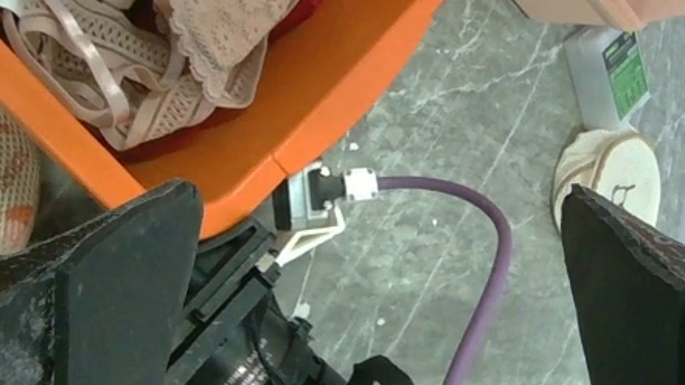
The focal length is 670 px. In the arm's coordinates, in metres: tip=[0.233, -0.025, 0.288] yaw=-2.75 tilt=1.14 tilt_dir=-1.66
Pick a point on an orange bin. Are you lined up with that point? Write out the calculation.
Orange bin: at (340, 56)
Where the gripper would land, going straight down: (89, 170)
Gap right in the picture ≈ 0.136 m
Gap up in the picture ≈ 0.062 m
Picture right, in the arm's axes = (cos(yaw), sin(yaw)) = (cos(-2.75), sin(-2.75)) = (-0.924, -0.382)
Picture up, in the arm's axes = (-sin(yaw), cos(yaw)) = (0.382, -0.924)
Move = gap right × picture right + gap up × picture up = 0.136 × (-0.924, -0.382) + 0.062 × (0.382, -0.924) = (-0.102, -0.109) m
New position = tip + move = (0.233, -0.025) + (-0.102, -0.109) = (0.131, -0.134) m
Length of the move = √((-0.102)² + (-0.109)²) = 0.149 m
Lined up (within 0.02 m)? 0.149 ≥ 0.02, so no
